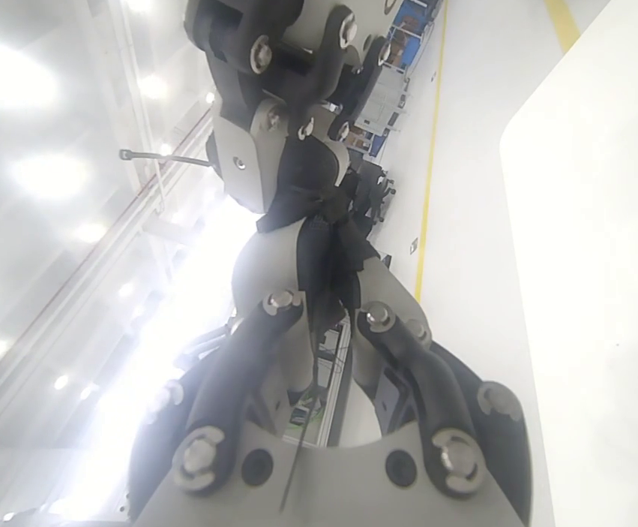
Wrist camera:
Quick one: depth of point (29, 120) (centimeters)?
728.0 centimeters
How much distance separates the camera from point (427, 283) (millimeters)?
2383 millimeters
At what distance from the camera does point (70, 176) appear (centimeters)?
880.2 centimeters
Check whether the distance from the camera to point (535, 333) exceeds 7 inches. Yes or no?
yes
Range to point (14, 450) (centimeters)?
1226.2 centimeters
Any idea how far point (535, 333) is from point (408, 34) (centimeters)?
705.7 centimeters
